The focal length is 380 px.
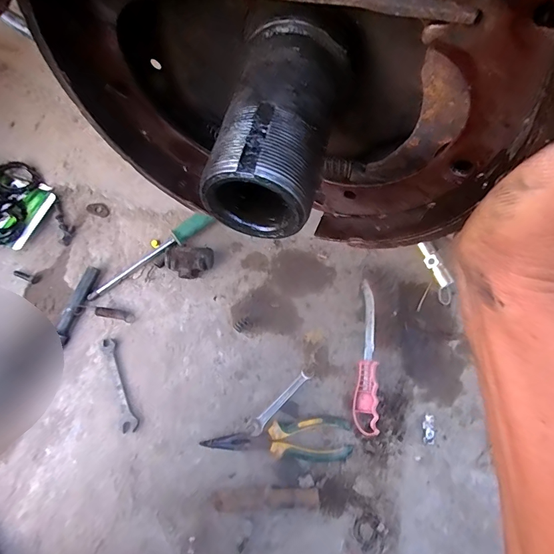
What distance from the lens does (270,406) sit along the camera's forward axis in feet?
1.682

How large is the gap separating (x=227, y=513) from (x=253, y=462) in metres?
0.066

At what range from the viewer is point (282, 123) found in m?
0.138

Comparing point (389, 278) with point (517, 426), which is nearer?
point (517, 426)

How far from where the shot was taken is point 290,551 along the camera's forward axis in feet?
1.535

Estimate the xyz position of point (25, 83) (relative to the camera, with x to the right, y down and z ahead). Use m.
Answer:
(-0.461, -0.354, 0.694)

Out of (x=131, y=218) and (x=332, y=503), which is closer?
(x=332, y=503)

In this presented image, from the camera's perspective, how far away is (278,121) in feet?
0.452

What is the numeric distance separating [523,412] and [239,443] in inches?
15.91

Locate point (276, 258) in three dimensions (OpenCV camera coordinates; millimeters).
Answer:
(-1, -29, 595)

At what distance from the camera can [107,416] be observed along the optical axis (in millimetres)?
516

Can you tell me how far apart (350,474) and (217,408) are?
7.72 inches

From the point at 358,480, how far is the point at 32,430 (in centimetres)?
43.9

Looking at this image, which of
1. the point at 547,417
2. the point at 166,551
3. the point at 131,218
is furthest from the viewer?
the point at 131,218

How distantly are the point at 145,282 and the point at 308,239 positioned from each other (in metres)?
0.261

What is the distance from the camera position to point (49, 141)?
2.161 feet

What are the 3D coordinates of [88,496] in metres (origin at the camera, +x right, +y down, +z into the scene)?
(-0.240, 0.280, 0.482)

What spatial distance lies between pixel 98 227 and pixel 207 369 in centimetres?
29.3

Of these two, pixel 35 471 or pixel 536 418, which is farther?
pixel 35 471

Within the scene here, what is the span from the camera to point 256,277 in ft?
1.917

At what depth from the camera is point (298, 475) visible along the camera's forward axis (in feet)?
1.617

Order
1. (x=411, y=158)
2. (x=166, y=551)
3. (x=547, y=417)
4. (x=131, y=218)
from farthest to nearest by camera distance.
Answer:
1. (x=131, y=218)
2. (x=166, y=551)
3. (x=411, y=158)
4. (x=547, y=417)

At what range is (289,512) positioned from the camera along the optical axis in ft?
1.572
